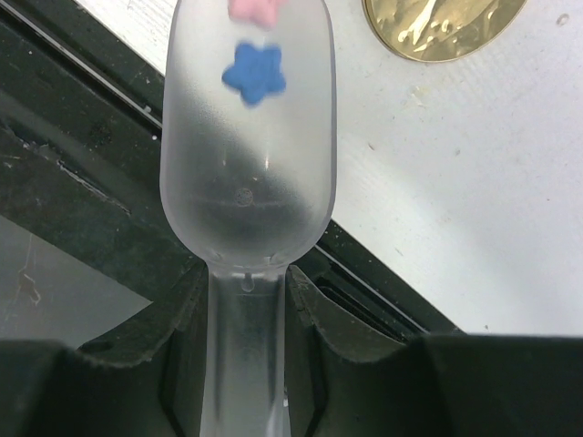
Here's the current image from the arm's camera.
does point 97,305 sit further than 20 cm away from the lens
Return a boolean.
True
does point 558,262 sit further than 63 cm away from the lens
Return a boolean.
False
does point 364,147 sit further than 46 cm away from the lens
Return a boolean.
False
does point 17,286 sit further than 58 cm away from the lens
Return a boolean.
False
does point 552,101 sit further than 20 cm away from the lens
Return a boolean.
True
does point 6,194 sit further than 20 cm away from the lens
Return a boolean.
True
